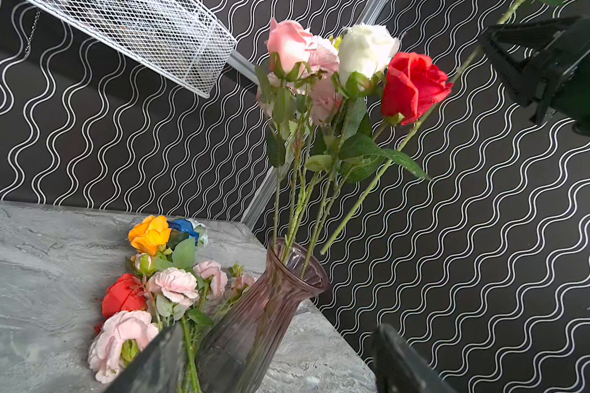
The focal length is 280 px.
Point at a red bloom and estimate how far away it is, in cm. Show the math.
Pixel: (417, 87)
Edge pixels: (386, 83), (445, 97)
Span in the image = √((445 - 386)² + (97 - 83)²) = 61 px
Actual span ≈ 5.2 cm
Distance = focal length · actual span / span in the image = 280 · 5.2 / 61 = 23.9 cm
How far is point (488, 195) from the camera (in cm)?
59.0
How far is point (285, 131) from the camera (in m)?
0.343
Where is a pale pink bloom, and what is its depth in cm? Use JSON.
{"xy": [130, 325], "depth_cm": 33.8}
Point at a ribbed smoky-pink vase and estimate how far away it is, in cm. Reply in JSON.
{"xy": [237, 351], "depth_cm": 36.4}
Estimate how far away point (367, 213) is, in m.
0.749
